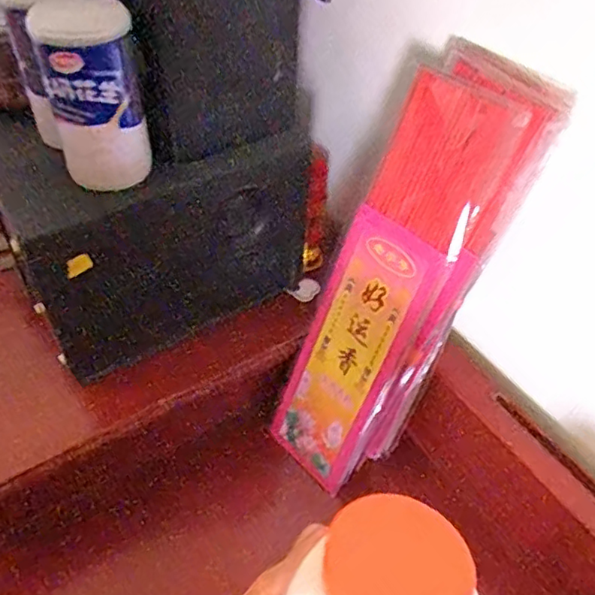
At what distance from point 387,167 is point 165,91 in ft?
0.62

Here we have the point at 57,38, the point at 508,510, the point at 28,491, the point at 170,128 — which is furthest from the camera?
the point at 28,491

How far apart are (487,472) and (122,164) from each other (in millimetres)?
421

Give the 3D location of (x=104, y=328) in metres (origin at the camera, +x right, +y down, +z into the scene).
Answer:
(-0.190, 0.031, 0.569)

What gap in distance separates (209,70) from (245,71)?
3.5 cm

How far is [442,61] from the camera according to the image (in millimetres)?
447

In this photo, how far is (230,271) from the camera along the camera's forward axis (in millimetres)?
569

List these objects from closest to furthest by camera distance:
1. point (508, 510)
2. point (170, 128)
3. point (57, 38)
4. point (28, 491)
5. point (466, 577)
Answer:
point (466, 577), point (57, 38), point (170, 128), point (508, 510), point (28, 491)

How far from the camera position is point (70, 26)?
1.207 ft

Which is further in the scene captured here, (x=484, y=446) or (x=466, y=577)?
(x=484, y=446)

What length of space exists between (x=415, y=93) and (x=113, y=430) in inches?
17.04

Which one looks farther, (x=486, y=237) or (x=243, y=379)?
(x=243, y=379)

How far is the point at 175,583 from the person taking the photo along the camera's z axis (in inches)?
25.13

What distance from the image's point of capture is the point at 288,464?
0.66 metres

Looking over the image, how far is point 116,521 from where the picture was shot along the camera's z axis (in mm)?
622

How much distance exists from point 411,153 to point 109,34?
23.9cm

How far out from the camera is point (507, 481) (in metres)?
0.53

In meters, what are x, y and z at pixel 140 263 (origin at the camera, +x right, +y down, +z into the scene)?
(-0.147, -0.032, 0.540)

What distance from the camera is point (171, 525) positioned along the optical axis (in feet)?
2.09

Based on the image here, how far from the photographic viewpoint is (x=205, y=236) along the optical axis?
539 millimetres

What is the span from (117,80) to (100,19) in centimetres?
3.8

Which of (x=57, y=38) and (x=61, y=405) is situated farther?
(x=61, y=405)

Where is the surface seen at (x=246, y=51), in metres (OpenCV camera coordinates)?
(-0.040, -0.194, 0.456)
